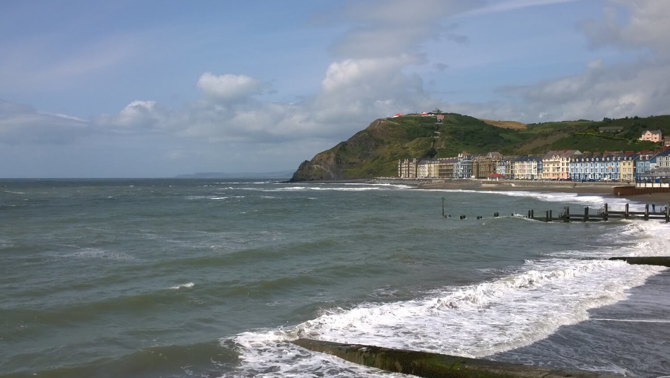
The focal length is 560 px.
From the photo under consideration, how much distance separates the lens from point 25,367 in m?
9.89

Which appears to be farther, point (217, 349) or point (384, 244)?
point (384, 244)

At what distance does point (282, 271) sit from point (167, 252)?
686cm

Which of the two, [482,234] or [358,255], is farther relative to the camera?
[482,234]

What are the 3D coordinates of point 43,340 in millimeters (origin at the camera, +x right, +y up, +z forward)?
(-5564, -2907, 11461)

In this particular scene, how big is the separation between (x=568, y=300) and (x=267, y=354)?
24.7 feet

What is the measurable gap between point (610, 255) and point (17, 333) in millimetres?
19258

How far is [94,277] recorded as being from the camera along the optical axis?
58.6 feet

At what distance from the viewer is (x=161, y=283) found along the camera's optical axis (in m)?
16.7

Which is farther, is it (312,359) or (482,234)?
(482,234)

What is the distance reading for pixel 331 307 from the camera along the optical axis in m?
13.5

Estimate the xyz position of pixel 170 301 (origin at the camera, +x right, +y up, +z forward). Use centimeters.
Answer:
(-405, -278, 1451)

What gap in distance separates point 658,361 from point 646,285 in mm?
7090

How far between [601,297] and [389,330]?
19.1ft

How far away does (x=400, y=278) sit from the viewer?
17.3 metres

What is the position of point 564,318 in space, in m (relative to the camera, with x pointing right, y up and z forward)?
(4.87, -2.74, 11.76)

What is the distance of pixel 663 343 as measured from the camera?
9699 millimetres

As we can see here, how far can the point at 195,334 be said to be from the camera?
38.0 ft

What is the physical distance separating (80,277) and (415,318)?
11.0 meters

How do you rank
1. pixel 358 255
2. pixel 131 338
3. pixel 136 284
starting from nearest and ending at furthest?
1. pixel 131 338
2. pixel 136 284
3. pixel 358 255

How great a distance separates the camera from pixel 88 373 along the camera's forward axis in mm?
9500

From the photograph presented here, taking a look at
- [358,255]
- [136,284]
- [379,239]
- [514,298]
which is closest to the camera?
[514,298]

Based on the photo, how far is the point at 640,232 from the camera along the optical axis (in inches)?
1178
